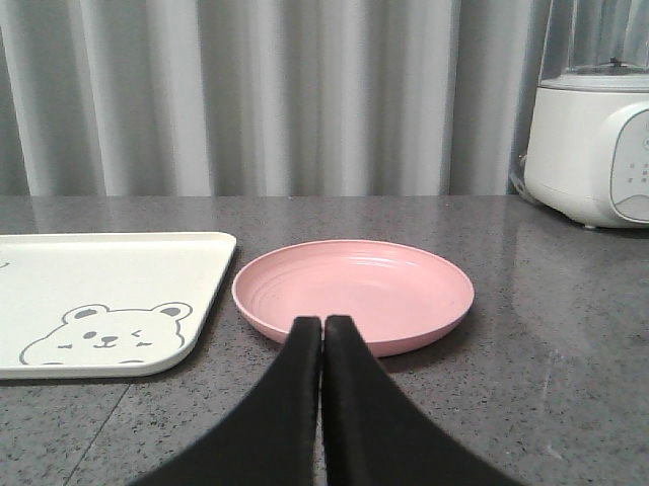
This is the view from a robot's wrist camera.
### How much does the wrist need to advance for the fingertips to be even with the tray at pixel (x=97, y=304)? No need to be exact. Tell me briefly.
29 cm in the pointing direction.

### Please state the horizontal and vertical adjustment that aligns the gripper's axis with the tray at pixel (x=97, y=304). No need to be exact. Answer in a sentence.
You'd move 19 cm left and 15 cm down.

